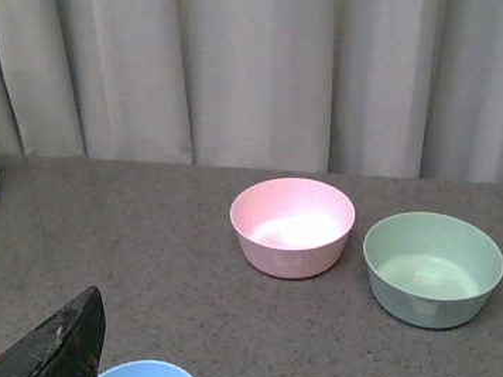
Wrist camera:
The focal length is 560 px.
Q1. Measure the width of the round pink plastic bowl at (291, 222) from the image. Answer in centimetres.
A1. approximately 11.1cm

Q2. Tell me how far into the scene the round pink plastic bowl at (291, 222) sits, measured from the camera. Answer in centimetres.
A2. approximately 59.3cm

